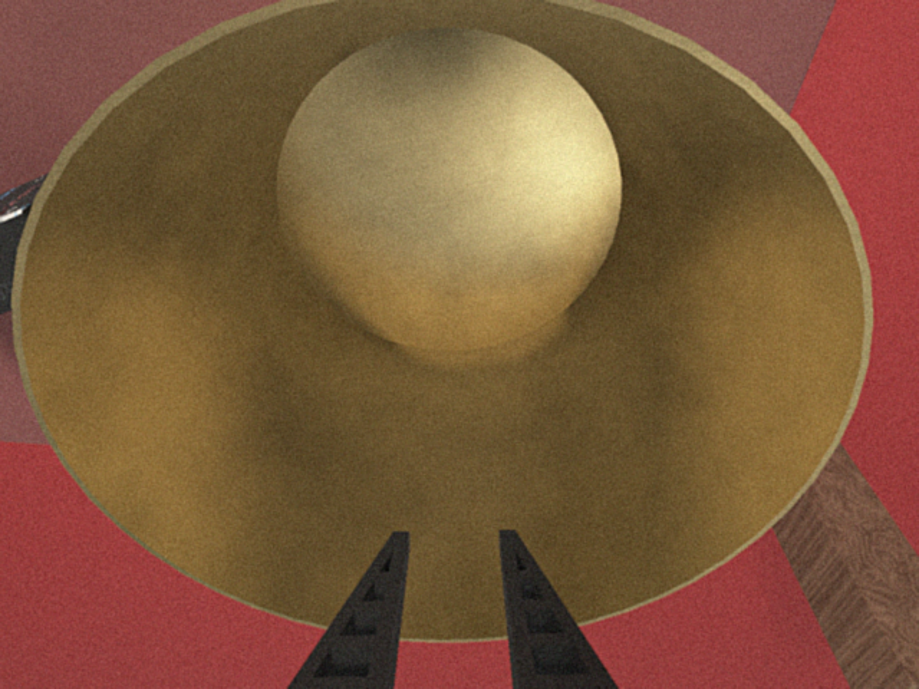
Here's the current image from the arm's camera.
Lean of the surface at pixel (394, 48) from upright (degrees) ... 90
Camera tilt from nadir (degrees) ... 37
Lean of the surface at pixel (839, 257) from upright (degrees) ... 8
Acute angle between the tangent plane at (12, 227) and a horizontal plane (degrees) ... 0
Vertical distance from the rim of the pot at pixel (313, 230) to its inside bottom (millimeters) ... 152
